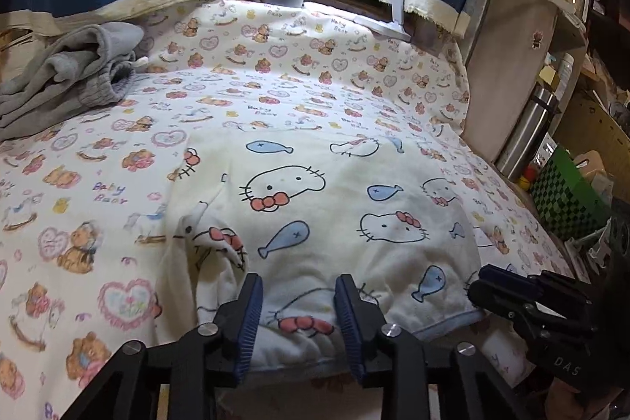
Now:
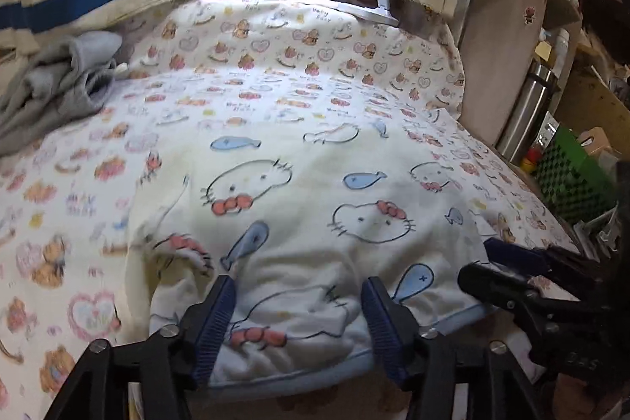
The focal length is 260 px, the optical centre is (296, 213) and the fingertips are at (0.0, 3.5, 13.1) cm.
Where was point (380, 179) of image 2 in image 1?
[397, 192]
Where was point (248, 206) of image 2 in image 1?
[285, 203]
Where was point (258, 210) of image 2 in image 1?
[295, 209]
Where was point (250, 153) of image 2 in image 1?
[284, 158]
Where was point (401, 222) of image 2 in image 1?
[417, 230]
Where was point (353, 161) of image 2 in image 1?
[375, 173]
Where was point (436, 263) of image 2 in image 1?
[446, 268]
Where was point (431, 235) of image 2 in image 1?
[442, 244]
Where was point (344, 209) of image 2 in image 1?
[369, 218]
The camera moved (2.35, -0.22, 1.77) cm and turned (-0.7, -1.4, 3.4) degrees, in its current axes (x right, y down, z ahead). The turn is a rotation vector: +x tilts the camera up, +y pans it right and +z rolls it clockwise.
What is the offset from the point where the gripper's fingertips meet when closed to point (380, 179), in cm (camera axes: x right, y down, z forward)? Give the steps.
Same point in image 1: (397, 192)
Lens distortion: too large to triangulate
Estimated depth ~ 16.7 cm
Right of the camera ~ 5.6 cm
Down from the camera ~ -2.3 cm
Offset = (right, down, depth) - fingertips = (5.6, -2.3, 16.7) - (0.0, 3.5, 13.1) = (5.6, -5.8, 3.6) cm
Would the fingertips close on that exact spot? no
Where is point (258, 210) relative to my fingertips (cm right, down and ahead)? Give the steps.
Same point in image 1: (295, 209)
Lens distortion: small
Corrected for the turn = (295, 209) rotated by (0.7, 1.4, -3.4) degrees = (301, 206)
Shift in x = 301 - 258 = 43 px
Pixels from centre = 301 - 296 = 5 px
Depth = (focal length * move right - pixels from centre * move ahead) / shift = (260 * 2.35 - 5 * 1.77) / 43 = (611 - 8.85) / 43 = 602.15 / 43 = 14.0 cm
Right of the camera = (x - centre x) * depth / focal length = (258 - 296) * 14.0 / 260 = -2.0 cm
Down from the camera = (y - centre y) * depth / focal length = (210 - 213) * 14.0 / 260 = -0.2 cm
Offset = (right, down, depth) - fingertips = (-2.0, -0.2, 14.0) - (0.0, 3.5, 13.1) = (-2.0, -3.7, 0.9) cm
Would the fingertips close on that exact spot? no
